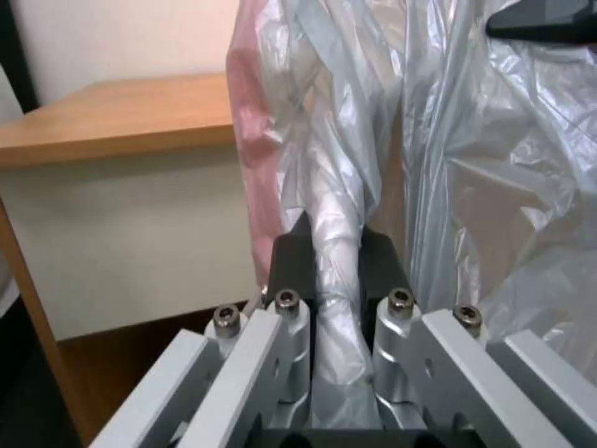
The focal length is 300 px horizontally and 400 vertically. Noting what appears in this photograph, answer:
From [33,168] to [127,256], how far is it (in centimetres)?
9.3

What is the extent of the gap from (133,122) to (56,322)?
0.585 feet

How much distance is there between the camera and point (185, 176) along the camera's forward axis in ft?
0.945

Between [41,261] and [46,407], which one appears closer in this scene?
[41,261]

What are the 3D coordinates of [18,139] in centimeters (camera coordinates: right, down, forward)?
(-23.6, -5.3, 25.2)

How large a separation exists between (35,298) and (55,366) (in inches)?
2.73

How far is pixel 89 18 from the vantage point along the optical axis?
0.501 m

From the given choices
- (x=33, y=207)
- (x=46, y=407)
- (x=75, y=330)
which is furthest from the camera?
(x=46, y=407)

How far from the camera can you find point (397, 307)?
91 mm

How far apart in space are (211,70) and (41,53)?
274 millimetres

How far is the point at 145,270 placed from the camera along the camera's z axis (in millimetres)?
313

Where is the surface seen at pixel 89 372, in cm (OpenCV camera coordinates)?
(-26.6, 14.2, 38.2)

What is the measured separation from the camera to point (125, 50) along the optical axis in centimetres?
52.7

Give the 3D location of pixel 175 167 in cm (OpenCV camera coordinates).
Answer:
(-11.6, -3.9, 28.3)

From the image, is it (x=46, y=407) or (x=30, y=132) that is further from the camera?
(x=46, y=407)

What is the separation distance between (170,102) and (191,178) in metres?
0.102

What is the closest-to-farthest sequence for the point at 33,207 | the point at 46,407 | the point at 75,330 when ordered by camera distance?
1. the point at 33,207
2. the point at 75,330
3. the point at 46,407

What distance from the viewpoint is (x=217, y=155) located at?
0.288 m

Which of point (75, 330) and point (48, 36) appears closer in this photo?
point (75, 330)

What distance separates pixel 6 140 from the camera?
25.0 cm

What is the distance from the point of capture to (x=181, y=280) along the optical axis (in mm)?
325

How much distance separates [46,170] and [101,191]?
42mm

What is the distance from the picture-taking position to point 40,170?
258 millimetres
